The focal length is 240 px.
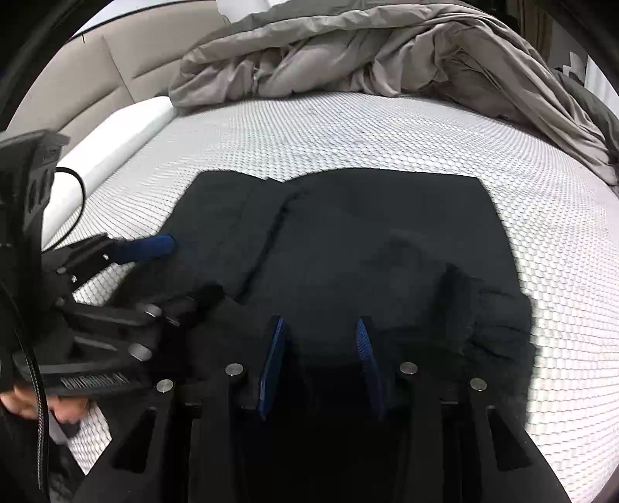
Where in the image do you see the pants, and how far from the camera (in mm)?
[368, 240], 166 mm

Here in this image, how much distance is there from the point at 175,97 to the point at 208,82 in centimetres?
14.1

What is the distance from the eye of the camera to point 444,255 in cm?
15.1

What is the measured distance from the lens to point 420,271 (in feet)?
0.479

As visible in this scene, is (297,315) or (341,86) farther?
(341,86)

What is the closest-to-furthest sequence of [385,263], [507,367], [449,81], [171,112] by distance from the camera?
[507,367] < [385,263] < [449,81] < [171,112]

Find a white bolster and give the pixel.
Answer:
(115, 142)

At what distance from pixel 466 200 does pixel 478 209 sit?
0.015 metres

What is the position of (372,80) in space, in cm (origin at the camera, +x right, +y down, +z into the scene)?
(13.1, -42.4, 41.7)

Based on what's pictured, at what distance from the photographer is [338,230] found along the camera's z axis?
0.176 meters

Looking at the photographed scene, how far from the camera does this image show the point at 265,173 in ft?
0.891

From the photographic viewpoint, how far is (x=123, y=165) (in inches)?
16.42

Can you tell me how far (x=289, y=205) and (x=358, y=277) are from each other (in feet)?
0.293

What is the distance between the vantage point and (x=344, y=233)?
17.4 cm

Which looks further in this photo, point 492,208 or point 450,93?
point 450,93

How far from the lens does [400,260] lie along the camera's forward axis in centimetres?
15.3

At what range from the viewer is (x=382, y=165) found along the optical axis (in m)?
0.253

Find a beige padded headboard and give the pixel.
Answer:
(89,81)

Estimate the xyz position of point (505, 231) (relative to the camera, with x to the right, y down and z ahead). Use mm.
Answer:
(178, -30, 169)

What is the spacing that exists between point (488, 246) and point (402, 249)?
0.081 m
